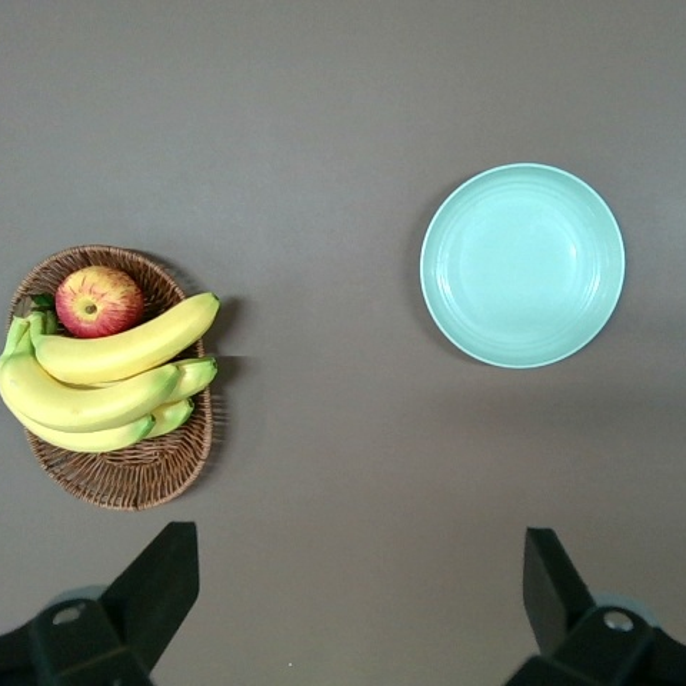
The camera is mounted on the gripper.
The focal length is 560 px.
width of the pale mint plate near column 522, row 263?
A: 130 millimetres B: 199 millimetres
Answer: B
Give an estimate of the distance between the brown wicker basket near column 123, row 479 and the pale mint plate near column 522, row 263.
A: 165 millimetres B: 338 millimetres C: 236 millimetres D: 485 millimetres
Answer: D
